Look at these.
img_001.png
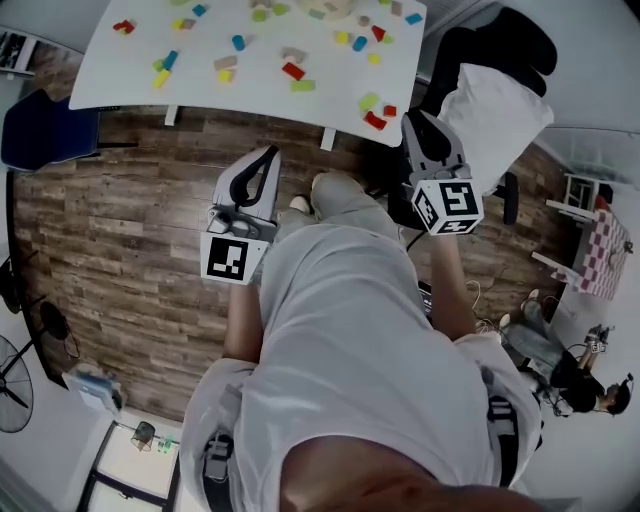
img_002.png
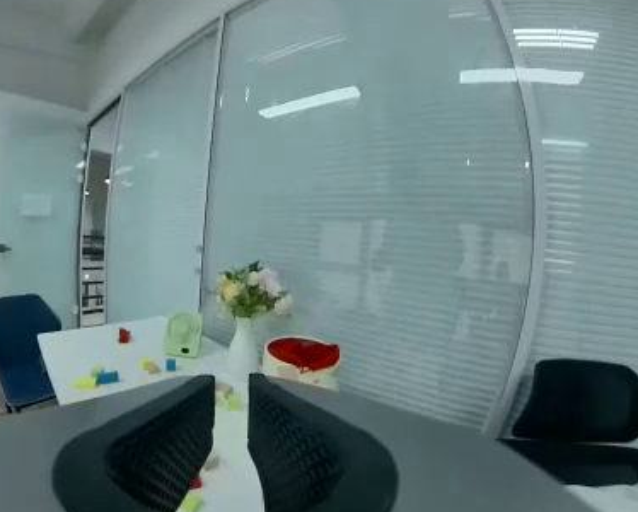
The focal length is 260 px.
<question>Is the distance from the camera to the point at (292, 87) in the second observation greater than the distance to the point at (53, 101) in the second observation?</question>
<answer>No</answer>
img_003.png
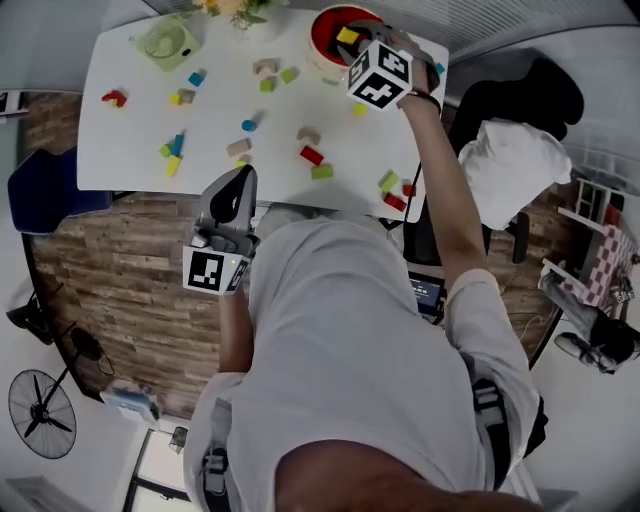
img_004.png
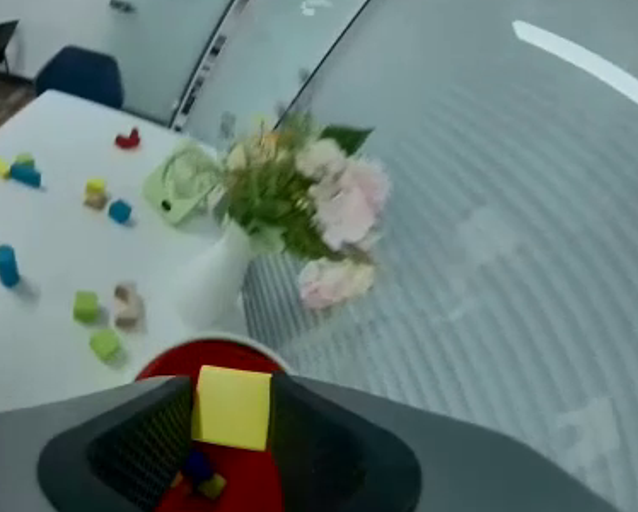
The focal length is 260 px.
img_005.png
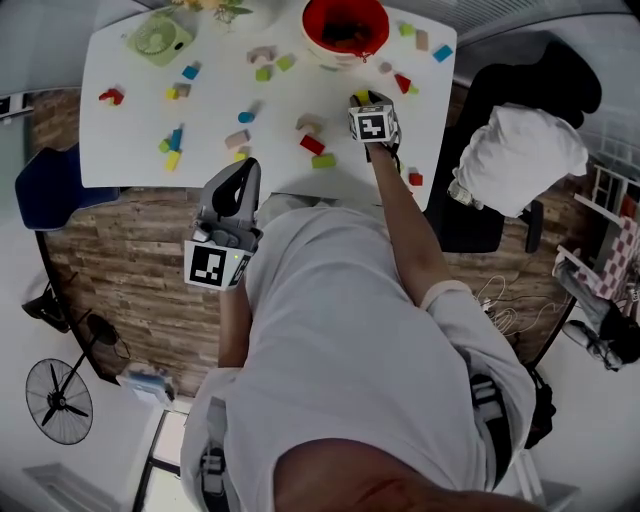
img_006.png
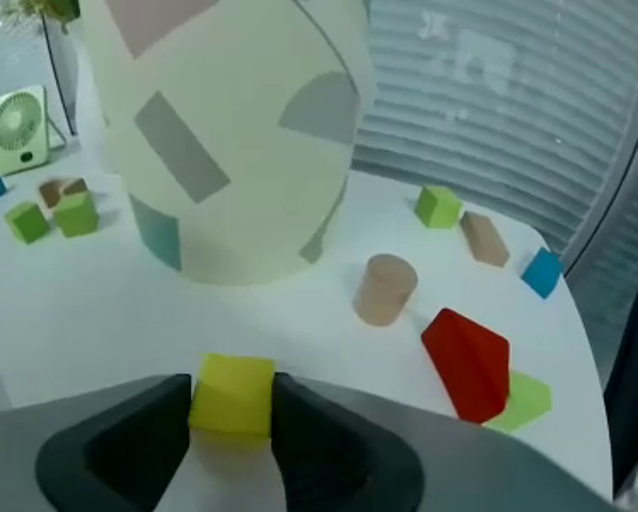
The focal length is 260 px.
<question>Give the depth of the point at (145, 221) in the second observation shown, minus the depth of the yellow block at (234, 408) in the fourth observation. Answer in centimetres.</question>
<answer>109.6 centimetres</answer>
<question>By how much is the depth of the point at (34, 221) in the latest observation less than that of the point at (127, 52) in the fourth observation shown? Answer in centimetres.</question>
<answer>120.9 centimetres</answer>
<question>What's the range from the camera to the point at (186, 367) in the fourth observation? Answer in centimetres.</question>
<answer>17.7 centimetres</answer>
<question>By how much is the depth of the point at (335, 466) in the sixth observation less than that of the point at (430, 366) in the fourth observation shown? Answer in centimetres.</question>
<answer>22.8 centimetres</answer>
